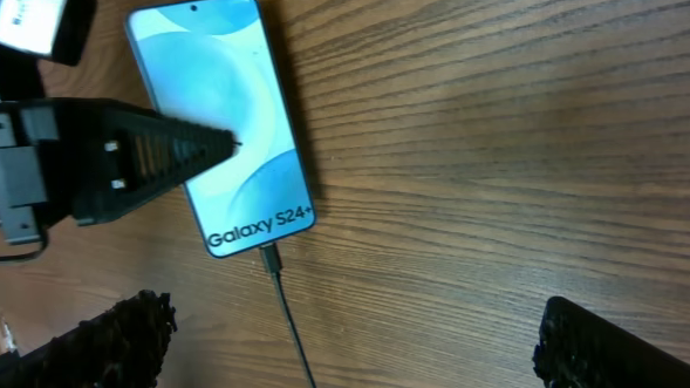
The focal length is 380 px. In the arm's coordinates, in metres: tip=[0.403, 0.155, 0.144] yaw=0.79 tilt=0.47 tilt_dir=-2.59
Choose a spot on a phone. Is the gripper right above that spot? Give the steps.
Phone: pixel (199, 41)
Going straight down, the gripper lands at: (472, 162)
Error right in the image ≈ -0.150 m
Error up in the image ≈ 0.066 m
Image right, in the arm's axes = (cos(yaw), sin(yaw)) = (cos(0.79), sin(0.79)) = (0.704, 0.710)
Image up, in the arm's axes = (-sin(yaw), cos(yaw)) = (-0.710, 0.704)
Move = error right × image right + error up × image up = -0.150 × (0.704, 0.710) + 0.066 × (-0.710, 0.704) = (-0.152, -0.060) m
New position = tip + move = (0.403, 0.155) + (-0.152, -0.060) = (0.251, 0.095) m
Distance to move = √((-0.152)² + (-0.060)²) = 0.163 m
Lined up (within 0.02 m)? 0.163 ≥ 0.02, so no
